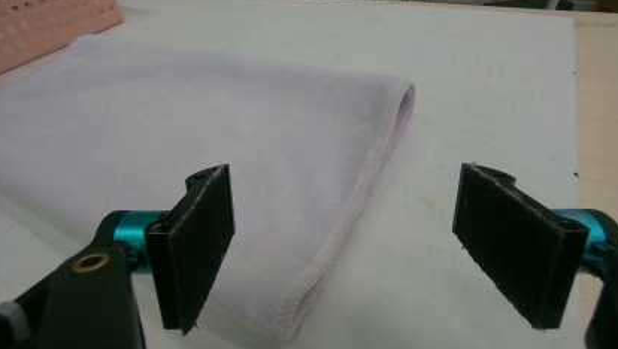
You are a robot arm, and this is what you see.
Which of pixel (518,267) and pixel (344,133) is at the greater distance from the camera? pixel (344,133)
Which one is closer to the lens, pixel (29,139) or pixel (250,258), in this image? pixel (250,258)
Is pixel (235,199) out past 50 centimeters from the camera? Write 1 for yes and 0 for no. 0
What's the z-distance of pixel (206,157) from the camera? Answer in centimeters. Just the number. 23.2
